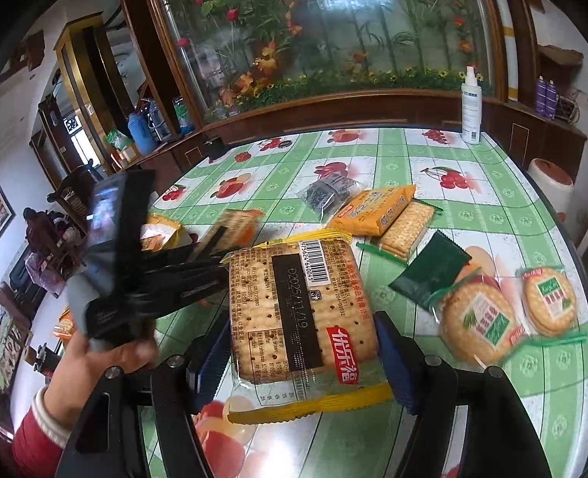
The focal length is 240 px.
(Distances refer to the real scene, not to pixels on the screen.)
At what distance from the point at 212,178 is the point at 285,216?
0.289m

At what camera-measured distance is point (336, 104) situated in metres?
1.044

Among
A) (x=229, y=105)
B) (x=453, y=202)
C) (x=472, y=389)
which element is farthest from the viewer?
(x=229, y=105)

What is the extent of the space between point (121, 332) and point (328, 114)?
1.243m

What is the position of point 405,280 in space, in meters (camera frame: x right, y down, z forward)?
(0.103, 0.037, 0.200)

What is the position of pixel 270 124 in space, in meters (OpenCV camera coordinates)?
(-0.134, -0.645, 1.218)

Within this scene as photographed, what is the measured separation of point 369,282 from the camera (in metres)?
0.218

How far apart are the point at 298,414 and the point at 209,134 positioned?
1.565 m

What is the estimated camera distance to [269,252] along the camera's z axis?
13.3 cm

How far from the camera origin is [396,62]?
2.782 feet

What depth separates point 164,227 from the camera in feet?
1.255

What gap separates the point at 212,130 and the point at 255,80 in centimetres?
42.3

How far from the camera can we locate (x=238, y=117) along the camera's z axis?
1217 mm

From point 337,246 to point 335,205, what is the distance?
16.2cm

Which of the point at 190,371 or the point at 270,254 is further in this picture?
the point at 270,254

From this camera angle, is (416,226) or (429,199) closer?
(416,226)

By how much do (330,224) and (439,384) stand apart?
22.7 centimetres

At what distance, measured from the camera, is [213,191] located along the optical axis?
46.8 centimetres

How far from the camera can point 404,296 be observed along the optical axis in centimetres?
19.4

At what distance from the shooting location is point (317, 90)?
1059mm

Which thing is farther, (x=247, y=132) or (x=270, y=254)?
(x=247, y=132)

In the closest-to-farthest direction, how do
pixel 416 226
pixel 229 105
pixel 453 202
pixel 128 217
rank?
1. pixel 128 217
2. pixel 416 226
3. pixel 453 202
4. pixel 229 105

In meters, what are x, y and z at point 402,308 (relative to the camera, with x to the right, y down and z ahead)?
(0.096, 0.061, 0.187)
